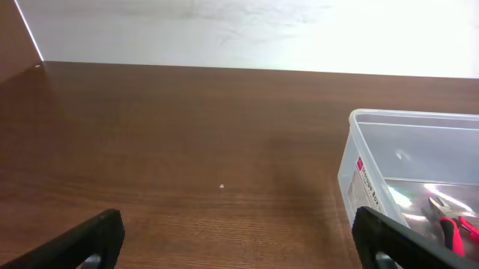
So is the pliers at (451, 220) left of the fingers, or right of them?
Pretty sure it's right.

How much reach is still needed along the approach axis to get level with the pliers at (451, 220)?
Looks like 12.8 cm.

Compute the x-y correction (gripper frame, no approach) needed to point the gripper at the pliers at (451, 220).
You'd move 23.5 cm to the right and 13.0 cm down.

